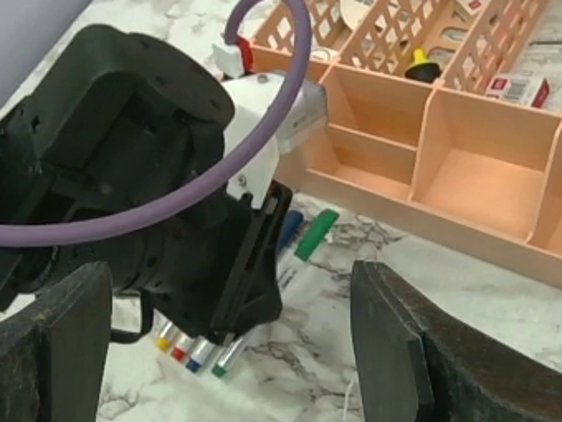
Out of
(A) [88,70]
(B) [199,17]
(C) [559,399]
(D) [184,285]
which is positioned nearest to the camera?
(C) [559,399]

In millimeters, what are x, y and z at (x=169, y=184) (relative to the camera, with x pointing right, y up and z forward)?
(-47, 11, 272)

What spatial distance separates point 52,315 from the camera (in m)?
0.106

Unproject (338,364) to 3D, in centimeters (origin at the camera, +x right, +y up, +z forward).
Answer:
(3.7, -10.1, 43.3)

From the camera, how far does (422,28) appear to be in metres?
0.538

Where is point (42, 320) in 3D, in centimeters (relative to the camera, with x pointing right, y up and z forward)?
(-3.8, -1.7, 10.4)

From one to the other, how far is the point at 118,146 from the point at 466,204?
0.255m

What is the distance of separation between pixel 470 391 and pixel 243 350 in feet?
1.299

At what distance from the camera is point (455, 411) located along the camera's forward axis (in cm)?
8.0

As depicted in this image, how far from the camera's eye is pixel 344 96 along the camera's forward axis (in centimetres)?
47.0

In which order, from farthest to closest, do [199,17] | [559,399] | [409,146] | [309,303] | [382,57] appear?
[199,17] > [382,57] > [309,303] > [409,146] > [559,399]

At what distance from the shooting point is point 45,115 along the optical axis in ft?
0.837

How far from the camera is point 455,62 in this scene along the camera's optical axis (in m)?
0.418

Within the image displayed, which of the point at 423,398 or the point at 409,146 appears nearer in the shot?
the point at 423,398

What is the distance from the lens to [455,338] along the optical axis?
97 millimetres

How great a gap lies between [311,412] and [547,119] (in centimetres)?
23.0

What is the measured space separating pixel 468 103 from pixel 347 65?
0.101 metres

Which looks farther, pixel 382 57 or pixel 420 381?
pixel 382 57

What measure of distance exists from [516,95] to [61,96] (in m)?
0.327

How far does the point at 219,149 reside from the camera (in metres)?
0.274

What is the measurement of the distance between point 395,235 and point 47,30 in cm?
54.3

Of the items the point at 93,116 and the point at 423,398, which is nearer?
the point at 423,398

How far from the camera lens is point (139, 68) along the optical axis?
0.245 meters
